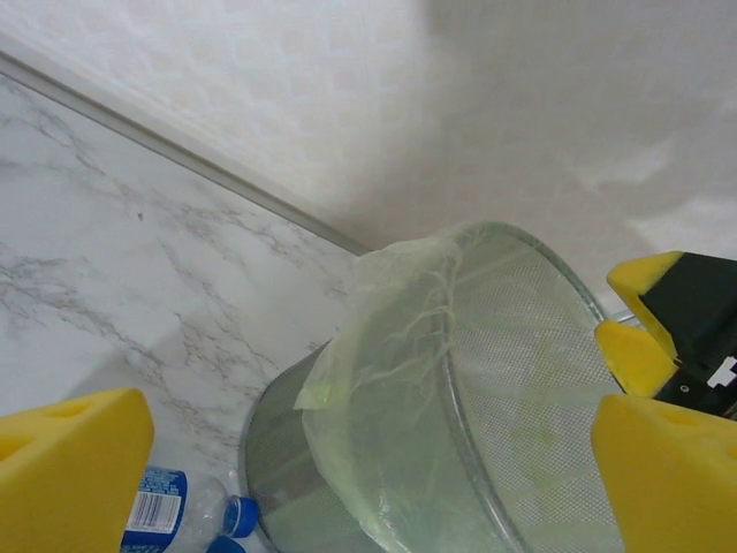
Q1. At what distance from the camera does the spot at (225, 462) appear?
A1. Looks like 41.2 centimetres.

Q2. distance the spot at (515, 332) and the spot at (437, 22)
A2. 30.3 centimetres or so.

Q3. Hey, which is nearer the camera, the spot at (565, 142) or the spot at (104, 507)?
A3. The spot at (104, 507) is nearer.

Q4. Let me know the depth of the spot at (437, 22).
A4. The spot at (437, 22) sits about 42.1 centimetres away.

